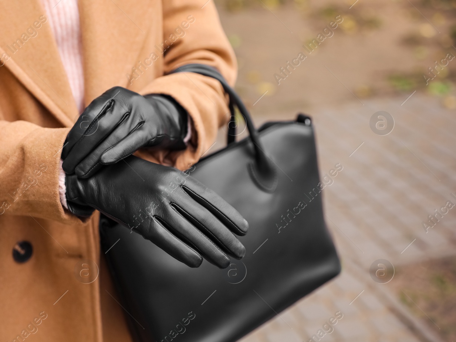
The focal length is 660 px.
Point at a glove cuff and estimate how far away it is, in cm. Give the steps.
Pixel: (76, 198)
Edge pixels: (66, 174), (84, 217)
Apparent span = √((84 - 66)² + (217 - 174)²) = 47 px
Physical span ≈ 4.9 cm
Distance = focal length × physical span / apparent span = 660 × 4.9 / 47 = 68.8 cm
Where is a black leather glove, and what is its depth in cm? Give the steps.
Pixel: (163, 210)
Edge pixels: (67, 175), (243, 247)
Apparent span = √((243 - 67)² + (247 - 175)²) = 190 px
Physical span ≈ 19.1 cm
Distance = focal length × physical span / apparent span = 660 × 19.1 / 190 = 66.3 cm
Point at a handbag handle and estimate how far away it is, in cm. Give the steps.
Pixel: (232, 126)
Edge pixels: (199, 63), (275, 184)
Apparent span = √((275 - 199)² + (184 - 63)²) = 143 px
Physical span ≈ 17.9 cm
Distance = focal length × physical span / apparent span = 660 × 17.9 / 143 = 82.6 cm
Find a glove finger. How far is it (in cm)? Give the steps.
Pixel: (209, 226)
Edge pixels: (176, 198), (243, 255)
Apparent span = √((243 - 176)² + (255 - 198)²) = 88 px
Physical span ≈ 8.9 cm
Distance = focal length × physical span / apparent span = 660 × 8.9 / 88 = 66.8 cm
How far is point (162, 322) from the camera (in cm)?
75.3
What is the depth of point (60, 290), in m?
0.827
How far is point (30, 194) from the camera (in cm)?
70.1
